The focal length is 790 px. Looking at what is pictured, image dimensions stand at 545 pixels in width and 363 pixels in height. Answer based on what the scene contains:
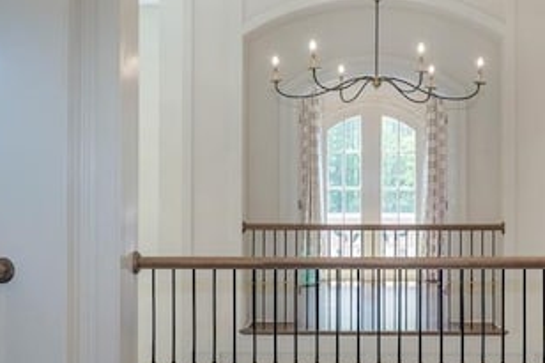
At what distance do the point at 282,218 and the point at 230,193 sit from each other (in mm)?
919

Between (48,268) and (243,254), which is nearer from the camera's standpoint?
(48,268)

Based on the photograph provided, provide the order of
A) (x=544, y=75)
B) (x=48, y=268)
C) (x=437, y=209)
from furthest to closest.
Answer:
(x=437, y=209), (x=544, y=75), (x=48, y=268)

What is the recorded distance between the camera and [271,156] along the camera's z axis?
26.7 ft

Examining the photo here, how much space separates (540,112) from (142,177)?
410 centimetres

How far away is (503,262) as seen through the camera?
3.93m

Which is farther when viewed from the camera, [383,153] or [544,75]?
[383,153]

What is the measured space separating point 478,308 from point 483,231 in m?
0.82

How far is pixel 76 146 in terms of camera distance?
3897 mm

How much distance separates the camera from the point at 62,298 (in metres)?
3.81

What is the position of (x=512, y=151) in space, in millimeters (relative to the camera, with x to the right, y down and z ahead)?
(2264, -287, 7271)

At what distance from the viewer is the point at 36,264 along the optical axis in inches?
151

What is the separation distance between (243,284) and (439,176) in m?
2.62

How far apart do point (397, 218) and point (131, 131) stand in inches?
247

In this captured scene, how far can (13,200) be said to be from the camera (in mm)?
3845

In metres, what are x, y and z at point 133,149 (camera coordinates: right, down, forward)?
(-0.68, -0.16, 4.08)

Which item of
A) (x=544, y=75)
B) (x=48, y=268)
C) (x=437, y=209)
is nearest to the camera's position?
(x=48, y=268)

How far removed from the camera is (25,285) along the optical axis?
12.5 feet

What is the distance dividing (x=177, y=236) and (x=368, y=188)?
3.33 meters

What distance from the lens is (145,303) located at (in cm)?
845

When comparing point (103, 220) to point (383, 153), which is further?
point (383, 153)

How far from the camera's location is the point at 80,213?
3918 mm

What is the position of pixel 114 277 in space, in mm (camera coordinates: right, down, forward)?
(-747, 458, 3915)
